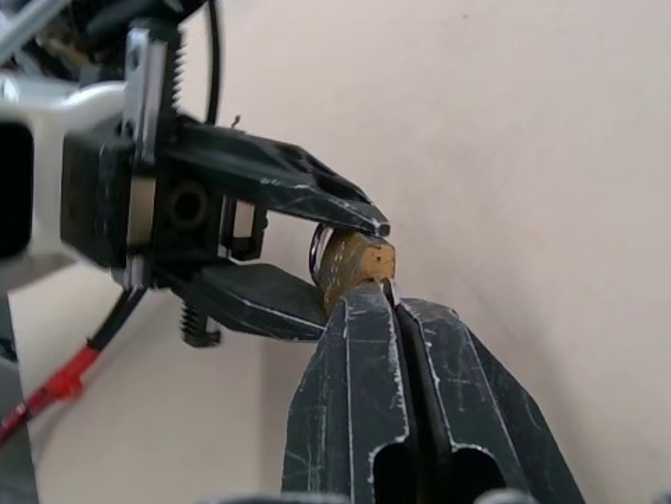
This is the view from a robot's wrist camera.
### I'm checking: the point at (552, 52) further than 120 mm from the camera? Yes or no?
yes

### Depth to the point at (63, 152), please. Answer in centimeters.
16 cm

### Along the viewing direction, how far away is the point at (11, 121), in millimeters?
153 mm

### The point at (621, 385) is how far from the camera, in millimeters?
158 mm

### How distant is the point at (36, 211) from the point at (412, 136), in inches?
7 in

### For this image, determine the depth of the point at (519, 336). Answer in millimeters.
186 mm

